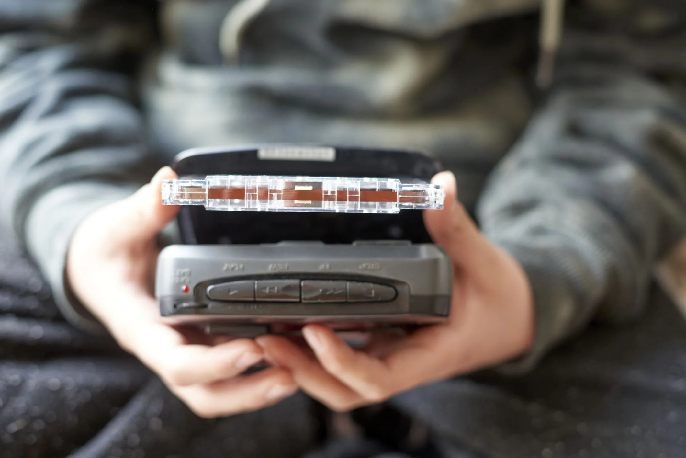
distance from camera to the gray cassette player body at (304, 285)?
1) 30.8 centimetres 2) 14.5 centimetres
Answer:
1
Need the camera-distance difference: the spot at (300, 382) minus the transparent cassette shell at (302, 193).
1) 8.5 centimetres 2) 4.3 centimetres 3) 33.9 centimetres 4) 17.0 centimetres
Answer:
1
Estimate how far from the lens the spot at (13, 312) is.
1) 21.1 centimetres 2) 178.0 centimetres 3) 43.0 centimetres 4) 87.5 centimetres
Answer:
3
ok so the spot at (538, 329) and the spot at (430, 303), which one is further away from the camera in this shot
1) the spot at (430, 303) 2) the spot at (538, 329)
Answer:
2
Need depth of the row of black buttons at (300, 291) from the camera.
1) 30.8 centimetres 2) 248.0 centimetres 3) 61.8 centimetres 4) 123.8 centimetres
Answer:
1
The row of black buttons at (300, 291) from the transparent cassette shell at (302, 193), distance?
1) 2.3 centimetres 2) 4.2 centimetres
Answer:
2
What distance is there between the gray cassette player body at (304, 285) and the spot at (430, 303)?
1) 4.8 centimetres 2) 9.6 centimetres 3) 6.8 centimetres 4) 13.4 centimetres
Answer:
1
